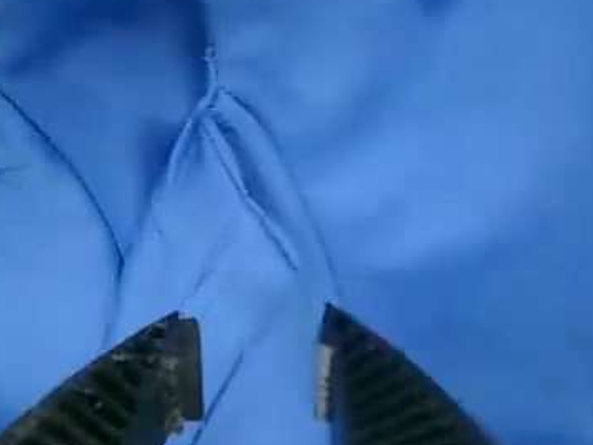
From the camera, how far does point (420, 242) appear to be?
18.9cm

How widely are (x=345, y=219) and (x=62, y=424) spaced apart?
9.9 centimetres

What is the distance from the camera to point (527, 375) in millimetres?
200

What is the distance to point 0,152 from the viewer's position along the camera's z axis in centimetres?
17.4

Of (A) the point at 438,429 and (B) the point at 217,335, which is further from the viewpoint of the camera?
(B) the point at 217,335

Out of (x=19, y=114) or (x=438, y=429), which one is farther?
(x=19, y=114)

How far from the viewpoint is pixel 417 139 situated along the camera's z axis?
18.2 centimetres

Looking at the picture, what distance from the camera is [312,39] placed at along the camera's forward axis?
17.1 centimetres

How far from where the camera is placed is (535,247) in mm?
193

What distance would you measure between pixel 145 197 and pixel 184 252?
16 millimetres

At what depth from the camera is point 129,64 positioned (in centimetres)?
17.3

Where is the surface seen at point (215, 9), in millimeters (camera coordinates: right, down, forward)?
(-18, -48, 169)

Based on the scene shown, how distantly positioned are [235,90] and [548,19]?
73 mm

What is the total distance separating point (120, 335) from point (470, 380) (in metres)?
0.091

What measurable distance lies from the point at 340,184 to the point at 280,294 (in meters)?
0.031

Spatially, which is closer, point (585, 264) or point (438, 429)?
point (438, 429)

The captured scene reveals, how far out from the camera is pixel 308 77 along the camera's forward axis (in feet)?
0.570

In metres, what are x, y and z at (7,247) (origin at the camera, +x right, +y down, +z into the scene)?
(-0.070, 0.006, 0.179)

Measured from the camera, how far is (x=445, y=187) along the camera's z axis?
0.186m

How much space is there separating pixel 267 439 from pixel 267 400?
0.038 ft

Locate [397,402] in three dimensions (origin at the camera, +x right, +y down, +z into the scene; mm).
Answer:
(14, 26, 108)
